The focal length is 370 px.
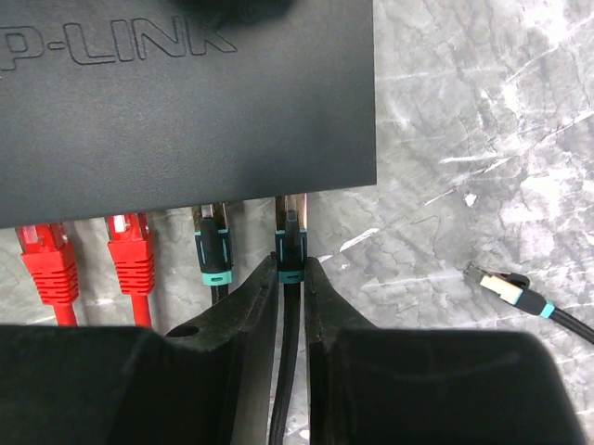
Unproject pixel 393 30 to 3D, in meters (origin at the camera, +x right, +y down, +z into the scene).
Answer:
(0.032, -0.069, 0.130)

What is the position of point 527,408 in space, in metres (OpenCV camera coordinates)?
(0.018, 0.015, 0.030)

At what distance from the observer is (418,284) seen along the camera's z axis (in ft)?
0.547

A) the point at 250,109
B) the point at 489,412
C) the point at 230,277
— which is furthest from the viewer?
the point at 230,277

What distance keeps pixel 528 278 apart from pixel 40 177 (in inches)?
7.92

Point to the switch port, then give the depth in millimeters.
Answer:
[291, 188], 117 millimeters

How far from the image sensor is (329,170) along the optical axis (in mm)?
117

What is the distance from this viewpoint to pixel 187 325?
0.079m

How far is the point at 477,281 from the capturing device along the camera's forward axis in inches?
6.59

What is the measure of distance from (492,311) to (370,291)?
0.065 meters

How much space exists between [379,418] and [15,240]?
0.522 feet

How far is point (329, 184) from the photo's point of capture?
0.389 feet

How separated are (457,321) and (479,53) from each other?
11.9 cm

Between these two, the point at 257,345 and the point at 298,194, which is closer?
the point at 257,345

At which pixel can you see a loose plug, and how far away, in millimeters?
(501, 283), 159 millimeters

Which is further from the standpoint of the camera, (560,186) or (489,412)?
(560,186)

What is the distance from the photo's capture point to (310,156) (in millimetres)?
115

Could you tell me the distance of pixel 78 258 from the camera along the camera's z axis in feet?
0.469

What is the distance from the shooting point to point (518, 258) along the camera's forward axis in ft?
0.555
